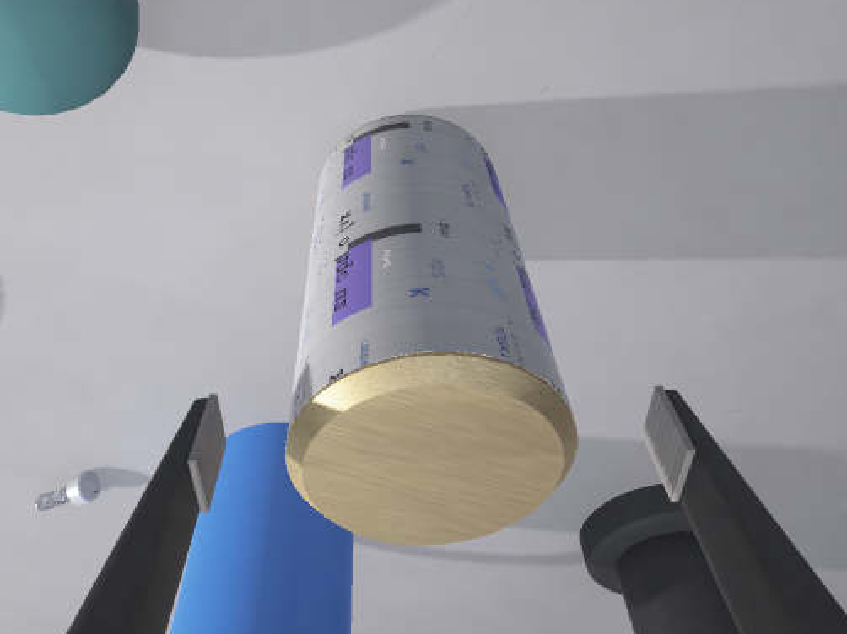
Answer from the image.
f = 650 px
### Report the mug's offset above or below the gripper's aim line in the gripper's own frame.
Down 13.6 cm

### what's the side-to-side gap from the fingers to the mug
Left 6.2 cm

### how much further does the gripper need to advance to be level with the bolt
~11.1 cm

